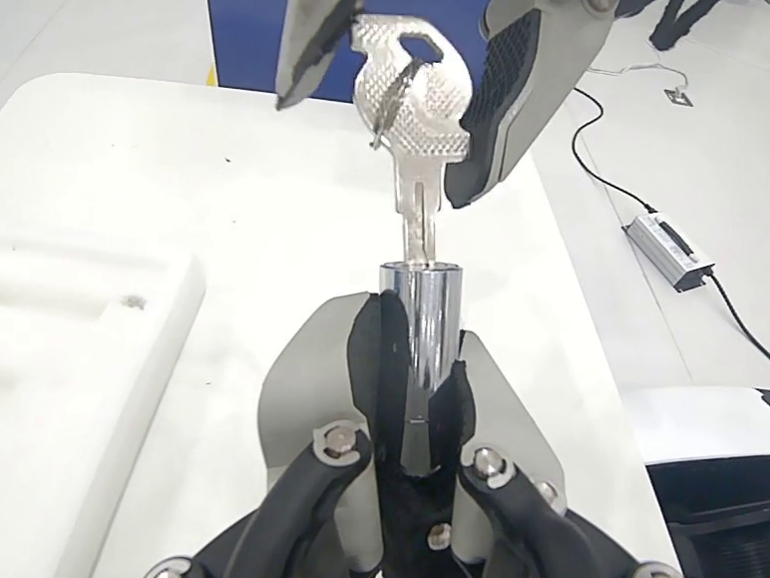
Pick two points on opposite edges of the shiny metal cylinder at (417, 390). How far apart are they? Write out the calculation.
Actual span ≈ 4.5 cm
Edge pixels: (415, 474), (421, 266)
Span in the image = sqrt((421 - 415)^2 + (474 - 266)^2) = 208 px
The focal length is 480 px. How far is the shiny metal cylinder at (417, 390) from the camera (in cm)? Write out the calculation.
Depth = focal length * actual span / span in the image = 480 * 4.5 / 208 = 10.4 cm
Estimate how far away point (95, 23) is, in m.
1.673
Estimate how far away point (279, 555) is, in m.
0.069
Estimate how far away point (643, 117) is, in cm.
208.2
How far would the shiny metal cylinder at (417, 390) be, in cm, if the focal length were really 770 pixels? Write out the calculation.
Depth = focal length * actual span / span in the image = 770 * 4.5 / 208 = 16.7 cm
